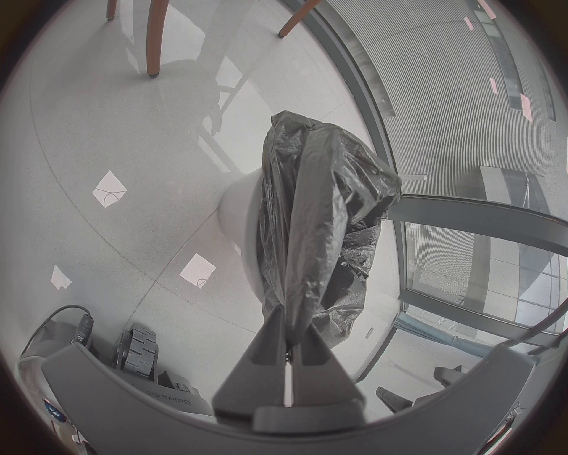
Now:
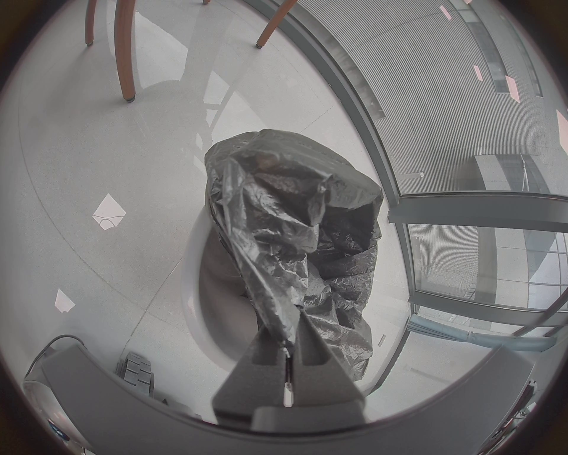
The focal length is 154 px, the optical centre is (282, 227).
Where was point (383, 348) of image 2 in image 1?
[370, 340]
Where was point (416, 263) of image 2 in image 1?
[409, 264]
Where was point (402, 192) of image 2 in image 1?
[403, 191]
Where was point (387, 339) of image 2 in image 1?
[374, 332]
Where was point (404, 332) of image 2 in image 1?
[391, 328]
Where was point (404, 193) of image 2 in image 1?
[405, 192]
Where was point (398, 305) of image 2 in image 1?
[387, 301]
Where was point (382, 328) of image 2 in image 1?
[371, 322]
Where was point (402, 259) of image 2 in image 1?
[396, 257]
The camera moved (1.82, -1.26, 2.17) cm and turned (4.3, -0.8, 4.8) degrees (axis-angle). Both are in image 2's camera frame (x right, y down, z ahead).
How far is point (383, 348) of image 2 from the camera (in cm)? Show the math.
In image 1: (370, 340)
Lens distortion: too large to triangulate
Depth: about 111.3 cm
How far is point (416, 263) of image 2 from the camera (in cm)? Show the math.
In image 1: (409, 264)
Lens distortion: too large to triangulate
Depth: about 112.5 cm
